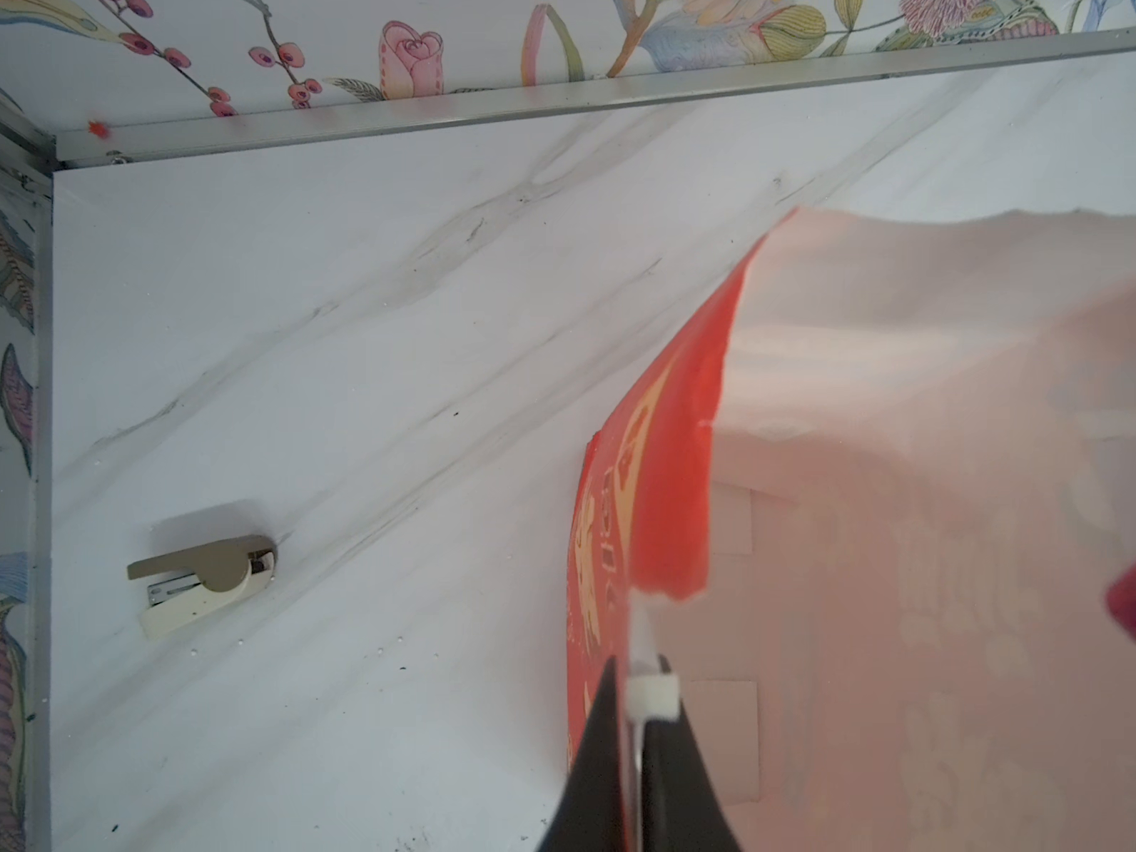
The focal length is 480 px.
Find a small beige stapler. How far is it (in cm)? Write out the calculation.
Position in the image: (227, 564)
Edge pixels: (197, 547), (215, 610)
Size in pixels = sqrt((215 - 197)**2 + (610 - 547)**2) = 66 px
Actual size ~ 3.4 cm
Distance = focal length * actual size / size in pixels = 480 * 3.4 / 66 = 24.7 cm
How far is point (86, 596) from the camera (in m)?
0.277
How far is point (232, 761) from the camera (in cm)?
26.9
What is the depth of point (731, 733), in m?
0.269
